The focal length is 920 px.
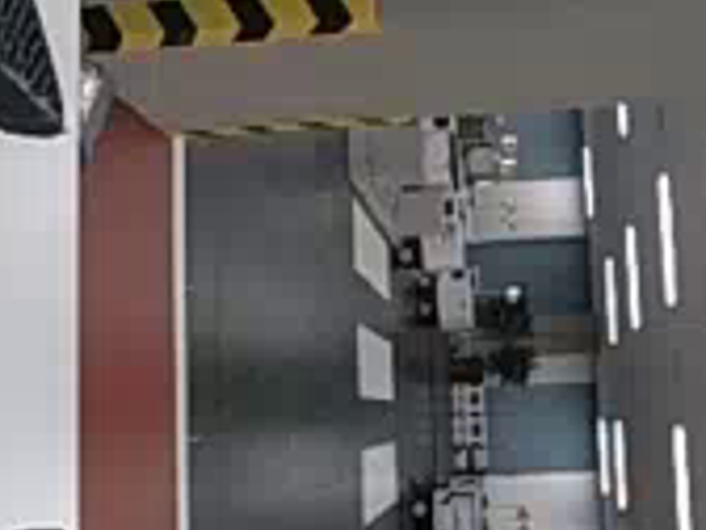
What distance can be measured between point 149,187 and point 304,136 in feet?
8.037

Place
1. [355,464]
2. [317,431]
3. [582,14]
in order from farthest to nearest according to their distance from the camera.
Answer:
[355,464] → [317,431] → [582,14]

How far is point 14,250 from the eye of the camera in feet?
1.694

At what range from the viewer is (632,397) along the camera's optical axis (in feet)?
28.220

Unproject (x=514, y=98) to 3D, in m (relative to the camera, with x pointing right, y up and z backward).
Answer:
(0.489, 0.495, -2.750)

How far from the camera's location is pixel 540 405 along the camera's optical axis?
31.563 ft

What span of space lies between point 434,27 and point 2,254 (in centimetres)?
188.5

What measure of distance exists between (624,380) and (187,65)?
23.351 ft

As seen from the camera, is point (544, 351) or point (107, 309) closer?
point (107, 309)

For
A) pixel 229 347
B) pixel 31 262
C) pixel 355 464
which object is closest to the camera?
pixel 31 262

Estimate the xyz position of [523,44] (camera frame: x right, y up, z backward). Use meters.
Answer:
(0.440, 0.564, -2.361)

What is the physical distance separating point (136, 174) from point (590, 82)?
1382 mm

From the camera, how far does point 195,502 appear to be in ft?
10.448

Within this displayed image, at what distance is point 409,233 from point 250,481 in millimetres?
5091

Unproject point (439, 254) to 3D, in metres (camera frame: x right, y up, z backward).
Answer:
(0.859, 0.094, -8.980)

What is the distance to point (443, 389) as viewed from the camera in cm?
979.6

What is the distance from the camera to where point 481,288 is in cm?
985.3

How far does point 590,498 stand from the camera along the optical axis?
9.349m

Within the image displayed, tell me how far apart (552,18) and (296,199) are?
2.977 metres

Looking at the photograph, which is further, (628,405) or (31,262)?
(628,405)

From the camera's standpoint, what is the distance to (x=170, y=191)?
3.150m

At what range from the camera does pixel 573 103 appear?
2.788m
